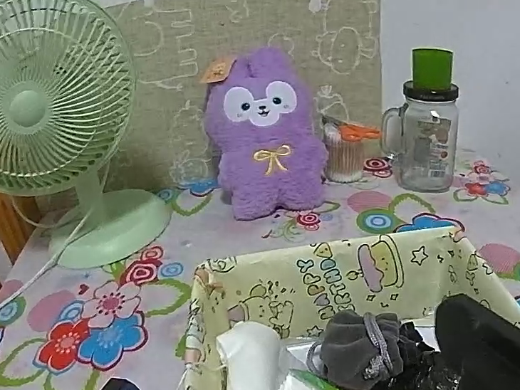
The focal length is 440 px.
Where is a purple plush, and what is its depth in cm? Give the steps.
Position in the image: (267, 145)
Endpoints: (215, 146), (314, 121)
Size in the image = √((314 − 215)² + (146 − 121)²) = 102 px
Physical size ≈ 12.7 cm
Distance = focal length × physical size ÷ size in the image = 440 × 12.7 ÷ 102 = 54.8 cm
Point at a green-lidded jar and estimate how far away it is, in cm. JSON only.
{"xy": [427, 138], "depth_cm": 53.0}
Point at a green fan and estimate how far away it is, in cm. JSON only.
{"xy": [39, 95], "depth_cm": 31.6}
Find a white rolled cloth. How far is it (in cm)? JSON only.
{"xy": [249, 387], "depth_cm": 24.3}
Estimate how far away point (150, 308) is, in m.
0.406
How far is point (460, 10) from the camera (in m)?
0.568
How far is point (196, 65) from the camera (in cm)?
54.5
